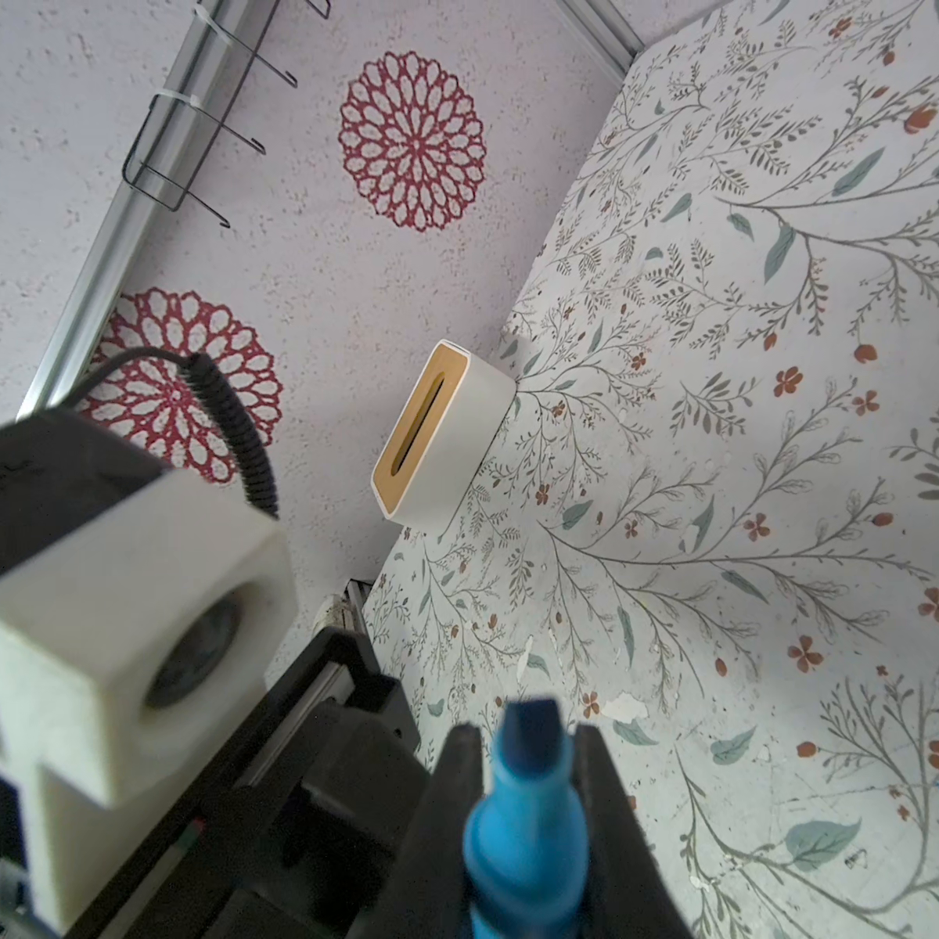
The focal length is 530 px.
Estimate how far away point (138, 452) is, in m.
0.082
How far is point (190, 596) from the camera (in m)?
0.068
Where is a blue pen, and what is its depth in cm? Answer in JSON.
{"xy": [528, 829], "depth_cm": 5.7}
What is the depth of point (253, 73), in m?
0.518
